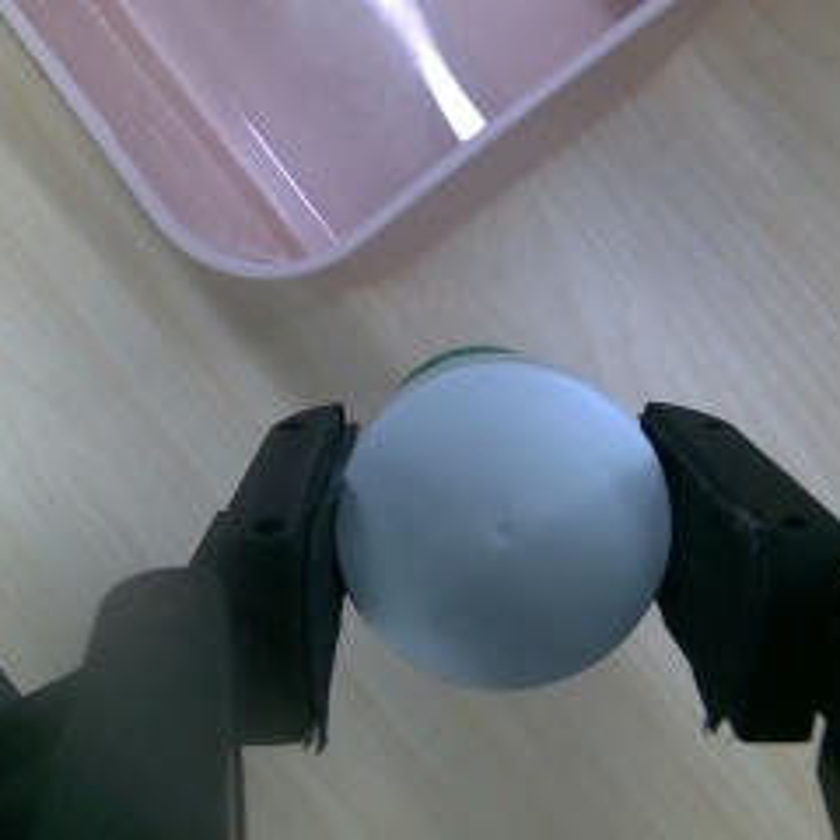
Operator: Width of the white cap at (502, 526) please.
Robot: 3.8 cm
